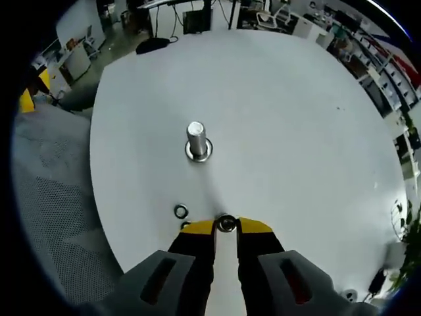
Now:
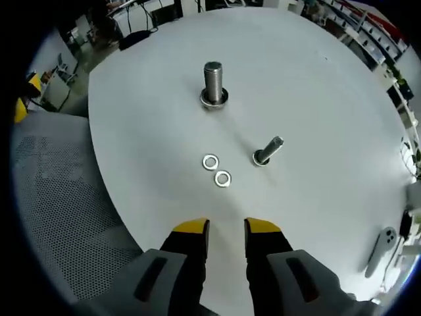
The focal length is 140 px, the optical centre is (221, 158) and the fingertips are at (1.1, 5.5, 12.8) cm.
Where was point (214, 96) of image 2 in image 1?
[197, 151]
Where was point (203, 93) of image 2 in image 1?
[188, 145]
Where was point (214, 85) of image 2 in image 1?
[198, 144]
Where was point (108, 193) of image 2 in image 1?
[95, 202]
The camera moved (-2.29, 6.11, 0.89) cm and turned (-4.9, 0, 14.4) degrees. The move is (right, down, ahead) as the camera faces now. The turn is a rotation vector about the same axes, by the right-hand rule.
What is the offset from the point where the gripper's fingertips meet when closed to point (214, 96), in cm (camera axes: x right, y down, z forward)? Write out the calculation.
Match in image 1: (197, 151)
Lens distortion: too large to triangulate
Depth ≈ 15.7 cm
Right of the camera ≈ -0.9 cm
Down from the camera ≈ -7.4 cm
Offset = (right, down, depth) - fingertips = (-0.9, -7.4, 15.7) - (1.1, 5.5, 12.8) = (-2.0, -12.9, 2.9) cm
Would closing now pinch that exact spot? no
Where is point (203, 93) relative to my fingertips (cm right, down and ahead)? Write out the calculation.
Match in image 1: (188, 145)
Lens distortion: too large to triangulate
Depth ≈ 16.7 cm
Right of the camera ≈ -2.3 cm
Down from the camera ≈ -8.4 cm
Offset = (right, down, depth) - fingertips = (-2.3, -8.4, 16.7) - (1.1, 5.5, 12.8) = (-3.4, -13.9, 3.9) cm
Would closing now pinch that exact spot? no
